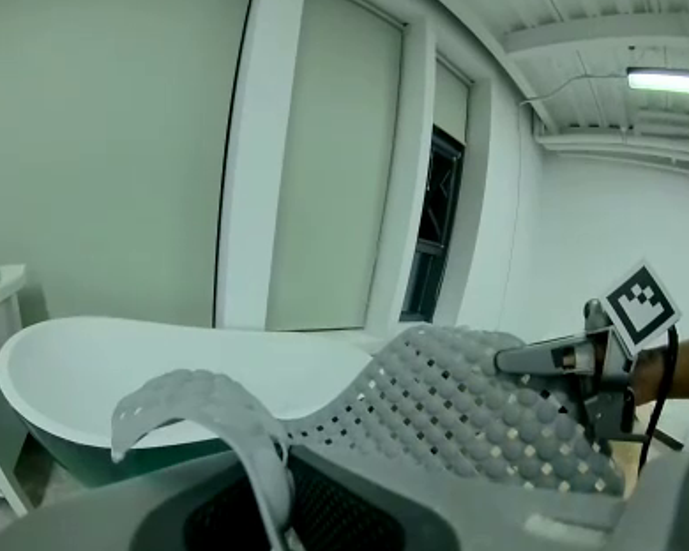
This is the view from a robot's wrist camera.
- bathtub (x, y): (191, 362)
- farther from lens, the surface at (191, 237) or the surface at (426, 281): The surface at (426, 281).
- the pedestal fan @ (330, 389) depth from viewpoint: No pedestal fan visible.
- the surface at (232, 115) depth value: 38.9 in.
